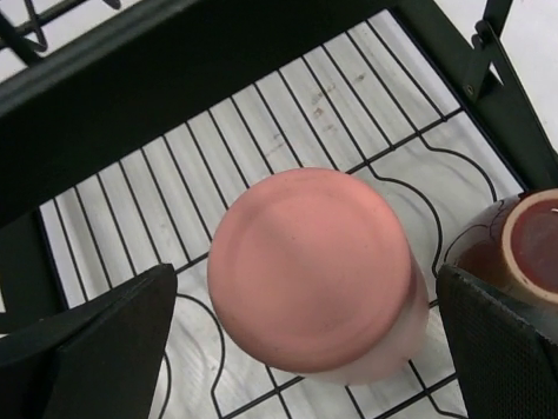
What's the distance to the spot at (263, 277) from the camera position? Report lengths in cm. 13.3 cm
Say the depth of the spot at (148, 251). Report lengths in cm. 29.6 cm
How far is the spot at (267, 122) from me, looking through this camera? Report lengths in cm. 30.1 cm
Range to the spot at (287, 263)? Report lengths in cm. 13.2 cm
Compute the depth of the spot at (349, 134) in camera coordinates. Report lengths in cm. 28.5 cm
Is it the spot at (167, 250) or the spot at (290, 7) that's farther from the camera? The spot at (167, 250)
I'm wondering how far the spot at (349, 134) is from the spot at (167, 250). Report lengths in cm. 13.4 cm
